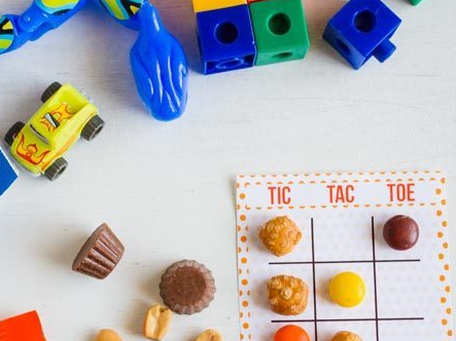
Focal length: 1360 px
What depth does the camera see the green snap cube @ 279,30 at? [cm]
48.7cm

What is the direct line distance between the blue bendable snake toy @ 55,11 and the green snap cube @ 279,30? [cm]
8.1cm

